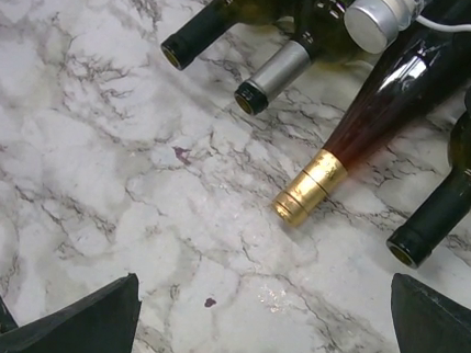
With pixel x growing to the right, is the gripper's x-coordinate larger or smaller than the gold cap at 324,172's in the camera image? smaller
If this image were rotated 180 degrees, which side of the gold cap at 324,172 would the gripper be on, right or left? right
